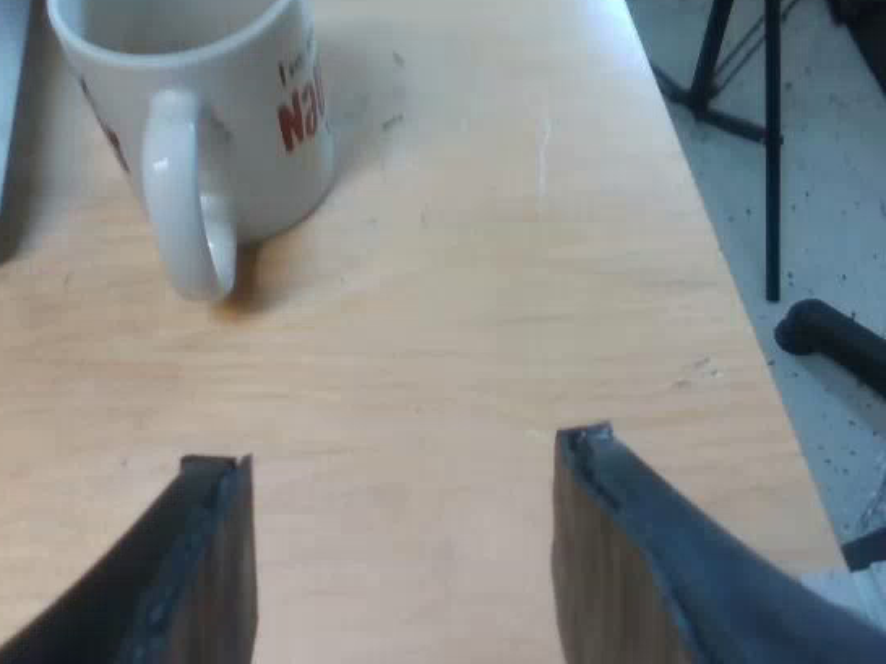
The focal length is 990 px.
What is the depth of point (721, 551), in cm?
9.0
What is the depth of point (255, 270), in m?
0.371
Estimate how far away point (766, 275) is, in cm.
124.2
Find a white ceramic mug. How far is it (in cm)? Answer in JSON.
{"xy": [180, 18], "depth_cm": 37.3}
